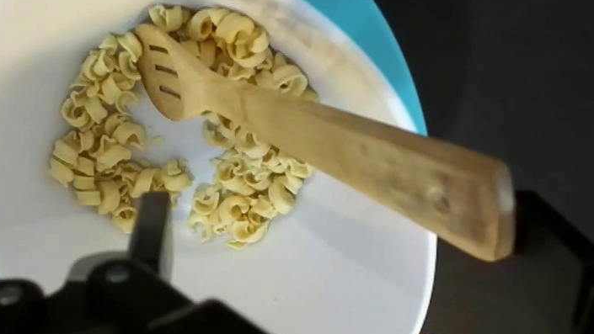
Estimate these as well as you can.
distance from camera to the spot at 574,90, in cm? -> Estimated at 40.1 centimeters.
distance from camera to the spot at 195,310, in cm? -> Estimated at 9.6 centimeters.
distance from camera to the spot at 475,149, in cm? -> Estimated at 42.2 centimeters.
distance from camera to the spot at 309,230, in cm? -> Estimated at 35.6 centimeters.
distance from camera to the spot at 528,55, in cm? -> Estimated at 39.1 centimeters.
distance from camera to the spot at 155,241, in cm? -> Estimated at 12.8 centimeters.
